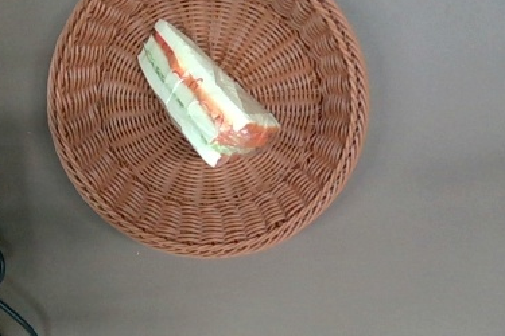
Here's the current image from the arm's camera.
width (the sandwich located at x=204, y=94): 6.0 cm
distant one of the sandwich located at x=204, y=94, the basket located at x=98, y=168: the basket
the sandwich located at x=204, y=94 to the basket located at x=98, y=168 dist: 15.5 cm
